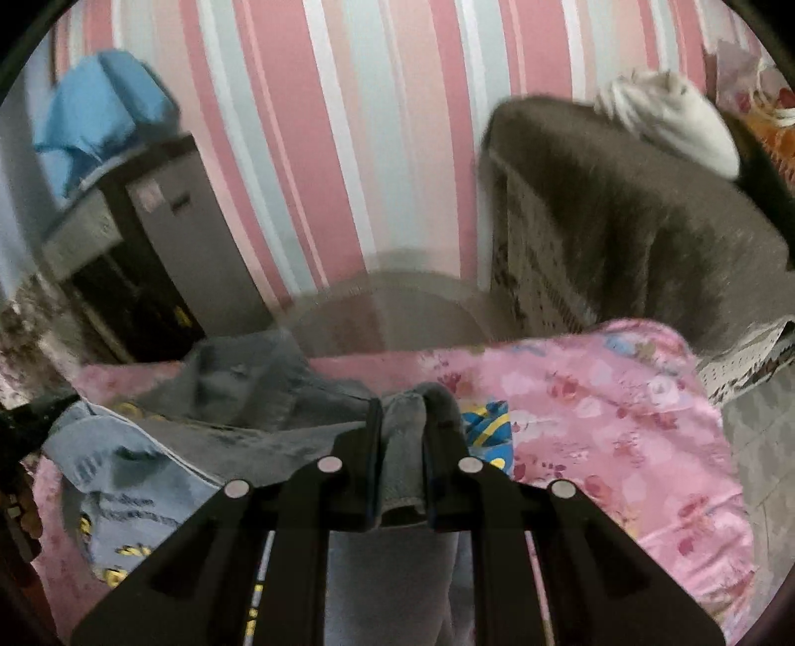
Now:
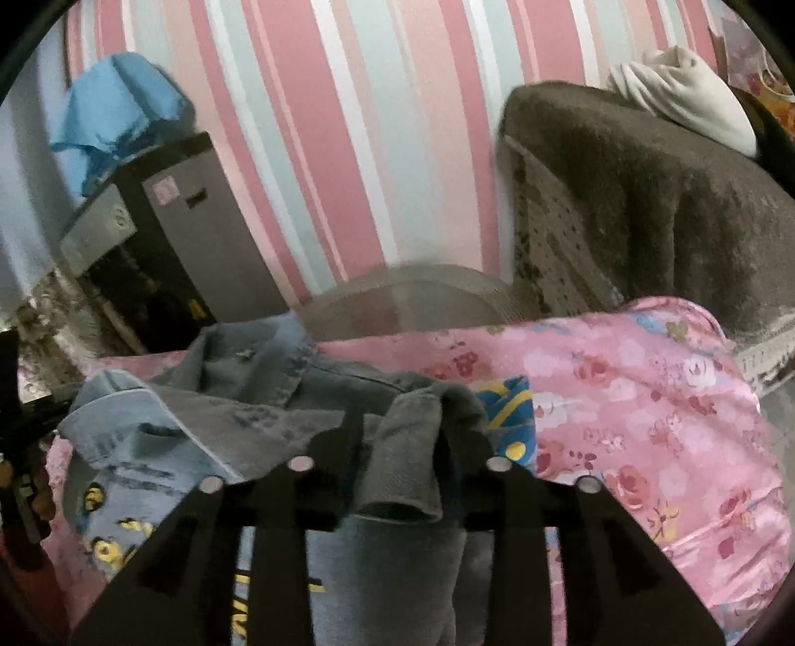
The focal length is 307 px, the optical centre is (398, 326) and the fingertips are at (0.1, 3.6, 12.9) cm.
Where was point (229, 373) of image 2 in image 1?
[227, 388]
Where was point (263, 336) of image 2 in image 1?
[258, 352]
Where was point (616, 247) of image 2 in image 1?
[592, 271]
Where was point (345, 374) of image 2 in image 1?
[341, 394]
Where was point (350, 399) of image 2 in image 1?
[347, 416]
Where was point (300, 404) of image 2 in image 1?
[300, 422]
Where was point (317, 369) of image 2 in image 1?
[314, 388]
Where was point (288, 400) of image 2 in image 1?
[288, 417]
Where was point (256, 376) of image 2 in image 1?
[256, 394]
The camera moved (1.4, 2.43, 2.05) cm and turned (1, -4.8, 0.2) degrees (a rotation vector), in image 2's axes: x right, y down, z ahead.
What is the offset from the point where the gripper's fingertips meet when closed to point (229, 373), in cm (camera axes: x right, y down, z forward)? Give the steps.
Match in image 1: (227, 388)
Lens distortion: too large to triangulate
Depth by eye: about 27.2 cm
Right of the camera: about -16.9 cm
Down from the camera: about 4.8 cm
From the fingertips = (right, down, depth) - fingertips = (-16.9, 4.8, 27.2) - (0.1, 3.6, 12.9) = (-17.0, 1.2, 14.3) cm
Would the fingertips close on that exact spot? no
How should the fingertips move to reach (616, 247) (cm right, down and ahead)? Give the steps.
Match in image 1: (592, 271)
Lens distortion: too large to triangulate
Depth by eye: about 24.1 cm
Right of the camera: about 21.7 cm
Down from the camera: about -7.8 cm
From the fingertips = (right, down, depth) - fingertips = (21.7, -7.8, 24.1) - (0.1, 3.6, 12.9) = (21.6, -11.4, 11.2) cm
Would the fingertips close on that exact spot? no
